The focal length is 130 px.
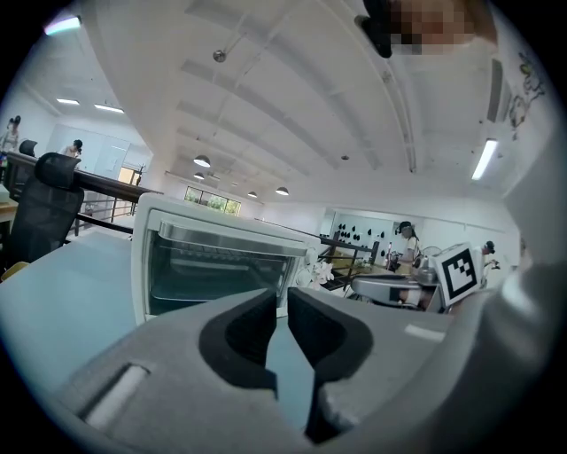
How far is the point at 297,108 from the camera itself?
2.530m

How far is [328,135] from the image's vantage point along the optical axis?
311.9 cm

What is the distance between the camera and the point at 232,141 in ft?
13.064

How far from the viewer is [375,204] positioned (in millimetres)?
3838

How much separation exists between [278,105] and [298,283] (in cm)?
369.0

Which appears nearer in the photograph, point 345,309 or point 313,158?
point 345,309

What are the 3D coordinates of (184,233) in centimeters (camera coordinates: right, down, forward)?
(-13.6, 1.3, 16.0)

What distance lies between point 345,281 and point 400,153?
11.819 ft

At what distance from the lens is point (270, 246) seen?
0.248 metres

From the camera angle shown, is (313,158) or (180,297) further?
(313,158)

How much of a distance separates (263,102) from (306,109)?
1014 millimetres

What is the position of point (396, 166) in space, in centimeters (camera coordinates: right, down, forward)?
(348.1, -177.2, 318.4)

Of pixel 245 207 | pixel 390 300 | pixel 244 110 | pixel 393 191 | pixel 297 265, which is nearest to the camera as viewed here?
pixel 390 300

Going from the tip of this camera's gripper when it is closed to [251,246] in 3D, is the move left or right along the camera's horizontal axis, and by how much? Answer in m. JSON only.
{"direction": "left", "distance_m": 0.062}

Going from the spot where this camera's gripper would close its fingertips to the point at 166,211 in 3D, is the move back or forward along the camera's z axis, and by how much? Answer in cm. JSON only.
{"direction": "forward", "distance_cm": 5.4}

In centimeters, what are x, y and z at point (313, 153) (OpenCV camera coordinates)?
(100.9, -234.5, 411.3)

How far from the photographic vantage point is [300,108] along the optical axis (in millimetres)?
2511

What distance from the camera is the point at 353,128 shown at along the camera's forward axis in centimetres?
257.4

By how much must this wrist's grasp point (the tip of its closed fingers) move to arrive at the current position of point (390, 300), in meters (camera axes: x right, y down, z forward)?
(0.143, 0.054, 0.033)

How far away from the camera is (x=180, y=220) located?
0.583ft

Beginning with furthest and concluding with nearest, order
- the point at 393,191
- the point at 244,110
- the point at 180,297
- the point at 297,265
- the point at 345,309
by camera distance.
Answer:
the point at 393,191
the point at 244,110
the point at 297,265
the point at 180,297
the point at 345,309

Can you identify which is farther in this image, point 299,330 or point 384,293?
point 384,293

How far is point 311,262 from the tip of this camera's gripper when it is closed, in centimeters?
26.9

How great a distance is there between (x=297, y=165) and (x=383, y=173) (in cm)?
310.9

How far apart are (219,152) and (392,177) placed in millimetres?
6080

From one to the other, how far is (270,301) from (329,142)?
4265mm

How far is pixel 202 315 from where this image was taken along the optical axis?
0.202 ft
